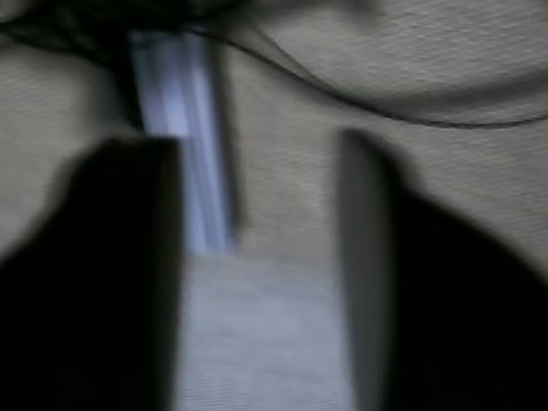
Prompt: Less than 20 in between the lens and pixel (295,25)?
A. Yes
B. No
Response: B. No

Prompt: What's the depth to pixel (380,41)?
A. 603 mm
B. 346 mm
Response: A. 603 mm

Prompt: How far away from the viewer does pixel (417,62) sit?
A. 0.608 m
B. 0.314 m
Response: A. 0.608 m

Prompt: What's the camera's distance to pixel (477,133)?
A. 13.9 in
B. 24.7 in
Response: B. 24.7 in

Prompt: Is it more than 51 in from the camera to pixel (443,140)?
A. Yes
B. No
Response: B. No

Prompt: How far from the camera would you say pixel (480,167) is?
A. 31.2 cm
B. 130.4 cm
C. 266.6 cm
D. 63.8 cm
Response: D. 63.8 cm

